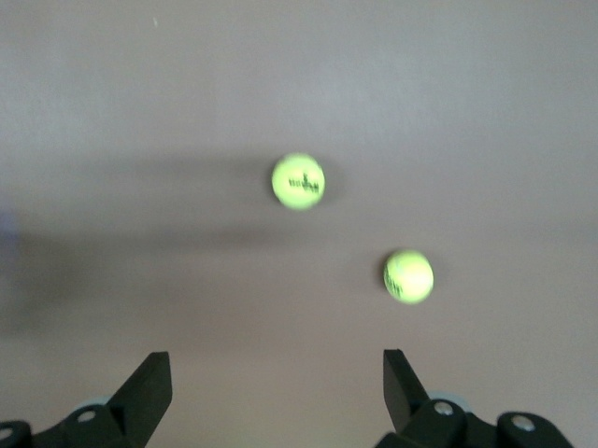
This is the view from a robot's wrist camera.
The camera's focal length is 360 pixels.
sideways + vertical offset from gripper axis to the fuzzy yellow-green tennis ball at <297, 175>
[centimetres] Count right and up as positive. (0.9, 8.9)
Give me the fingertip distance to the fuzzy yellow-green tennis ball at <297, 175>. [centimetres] 31.2
